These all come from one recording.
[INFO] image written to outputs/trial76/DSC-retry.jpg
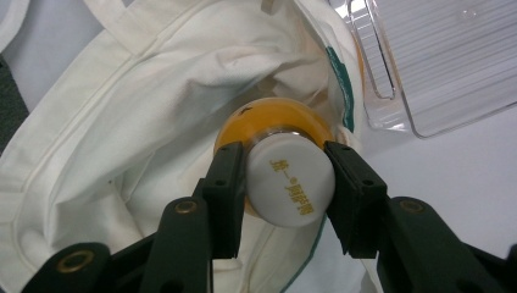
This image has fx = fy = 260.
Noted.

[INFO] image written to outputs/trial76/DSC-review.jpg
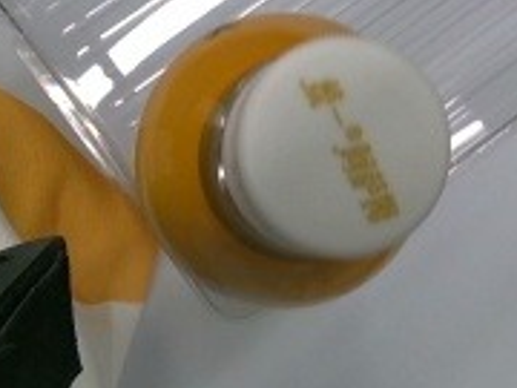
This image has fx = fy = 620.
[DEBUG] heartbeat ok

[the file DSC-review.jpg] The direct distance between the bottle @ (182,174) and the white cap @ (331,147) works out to 36 millimeters.
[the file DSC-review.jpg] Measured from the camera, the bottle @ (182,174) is 107 millimeters away.
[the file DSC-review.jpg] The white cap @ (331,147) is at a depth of 80 millimeters.
